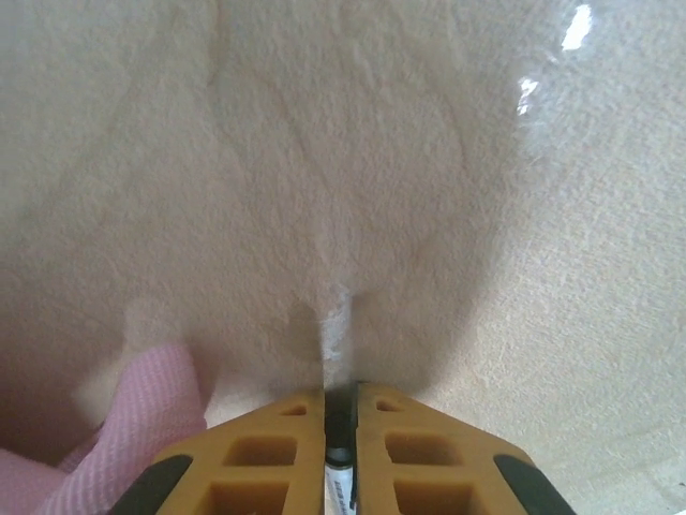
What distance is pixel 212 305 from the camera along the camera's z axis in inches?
3.09

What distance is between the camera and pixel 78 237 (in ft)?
0.232

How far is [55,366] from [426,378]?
8.1 cm

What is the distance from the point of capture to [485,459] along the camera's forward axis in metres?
0.063

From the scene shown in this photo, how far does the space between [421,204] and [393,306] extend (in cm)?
2.1

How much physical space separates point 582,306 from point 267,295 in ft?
0.185

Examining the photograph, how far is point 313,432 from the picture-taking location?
0.071m

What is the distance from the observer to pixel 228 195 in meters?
0.065

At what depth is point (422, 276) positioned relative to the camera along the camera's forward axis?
7.2 cm

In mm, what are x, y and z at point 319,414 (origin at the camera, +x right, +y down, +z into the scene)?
(-4, 29, 77)

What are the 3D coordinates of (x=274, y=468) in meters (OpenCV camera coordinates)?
(-0.010, 0.031, 0.061)

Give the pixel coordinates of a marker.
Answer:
(340, 455)

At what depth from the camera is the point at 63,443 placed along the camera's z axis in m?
0.111

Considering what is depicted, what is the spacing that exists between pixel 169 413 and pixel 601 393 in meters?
0.088

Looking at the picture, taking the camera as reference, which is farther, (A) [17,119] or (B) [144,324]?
(B) [144,324]

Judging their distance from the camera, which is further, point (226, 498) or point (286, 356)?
point (286, 356)

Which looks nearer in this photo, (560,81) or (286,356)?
(560,81)

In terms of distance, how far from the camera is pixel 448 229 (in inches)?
2.61
